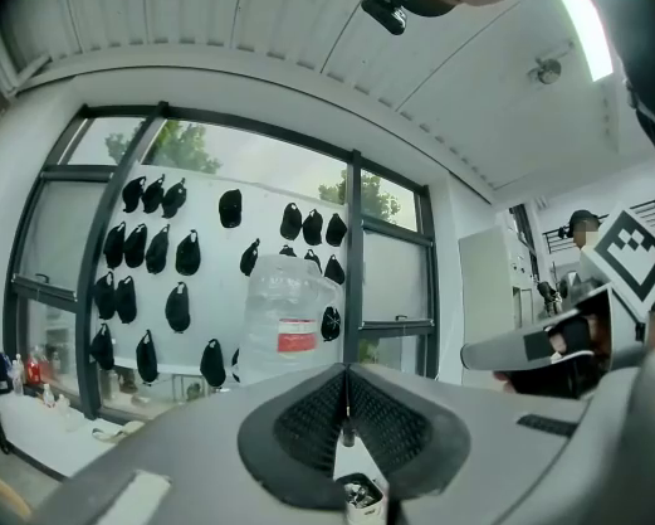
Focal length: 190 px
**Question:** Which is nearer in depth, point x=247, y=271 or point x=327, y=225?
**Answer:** point x=247, y=271

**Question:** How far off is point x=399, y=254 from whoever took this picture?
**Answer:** 1.55 metres

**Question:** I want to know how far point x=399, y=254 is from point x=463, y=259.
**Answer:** 0.57 metres

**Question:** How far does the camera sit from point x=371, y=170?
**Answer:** 1.65 metres

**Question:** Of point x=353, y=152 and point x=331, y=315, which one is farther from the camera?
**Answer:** point x=353, y=152

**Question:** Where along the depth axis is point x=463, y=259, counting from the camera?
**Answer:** 1.40 metres

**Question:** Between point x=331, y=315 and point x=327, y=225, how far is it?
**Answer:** 0.63 metres

